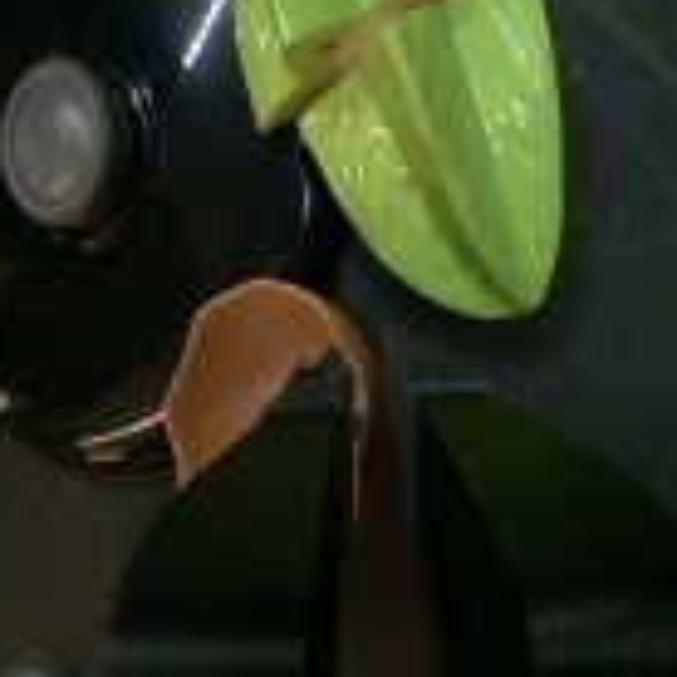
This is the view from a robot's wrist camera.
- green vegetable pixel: (x=414, y=51)
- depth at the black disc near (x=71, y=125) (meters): 0.162
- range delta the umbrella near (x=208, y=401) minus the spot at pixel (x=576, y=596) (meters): not visible
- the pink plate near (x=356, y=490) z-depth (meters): no pink plate in view
